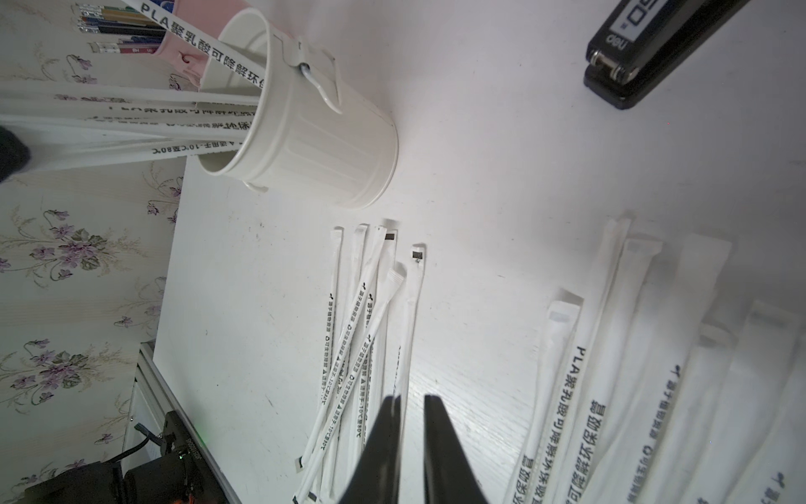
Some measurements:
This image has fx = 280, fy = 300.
Q1. remaining TCP advance to the black stapler seen at (645, 39)?
A1. 8.7 centimeters

Q2. How far across, left or right, is the black stapler seen at (645, 39) from the jaws?
A2. Right 10.3 centimeters

Q3. What's the camera's distance to the small white bucket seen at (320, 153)?
A3. 18.4 centimeters

Q4. Relative to my gripper, is the small white bucket on the left or the right?
A4. Left

